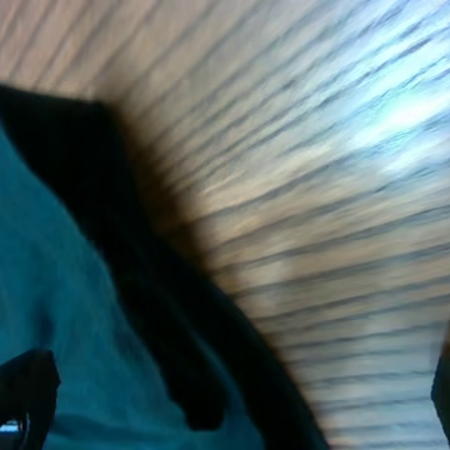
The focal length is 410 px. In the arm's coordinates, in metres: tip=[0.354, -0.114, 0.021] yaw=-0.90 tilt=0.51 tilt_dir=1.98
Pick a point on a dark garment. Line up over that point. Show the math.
Dark garment: at (46, 273)
Where the gripper would land: (293, 315)
Gap right in the image ≈ -0.071 m
Gap up in the image ≈ 0.008 m
Image right, in the arm's axes = (cos(yaw), sin(yaw)) = (cos(-0.90), sin(-0.90)) = (0.622, -0.783)
Image up, in the arm's axes = (-sin(yaw), cos(yaw)) = (0.783, 0.622)
Move = gap right × image right + gap up × image up = -0.071 × (0.622, -0.783) + 0.008 × (0.783, 0.622) = (-0.038, 0.061) m
Goal = tip + move = (0.354, -0.114) + (-0.038, 0.061) = (0.316, -0.053) m
Length of the move = √((-0.038)² + 0.061²) = 0.072 m
Lined up already (within 0.02 m)? 0.072 ≥ 0.02, so no
